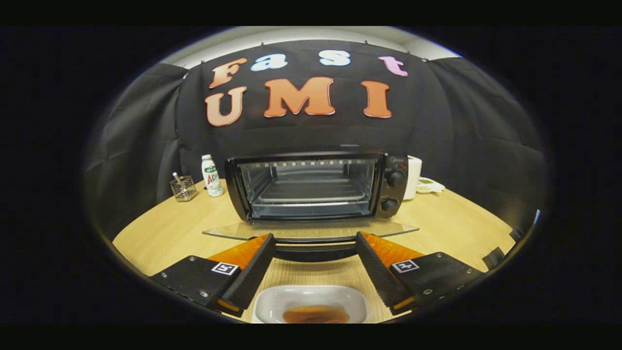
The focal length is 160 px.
**Question:** Which sits in front relative to the camera, the point at 404,160 or the point at 406,141?
**Answer:** point at 404,160

**Question:** Looking from the camera, how much further away is the point at 284,176 than the point at 243,158 in mm? Digits only.
**Answer:** 241

**Question:** How far into the scene is the point at 284,231, counting from the camera in mm? Digits only.
**Answer:** 332

**Question:** Is the point at 315,274 more than 120 millimeters from where the picture was taken? Reply YES or NO.
**Answer:** YES.

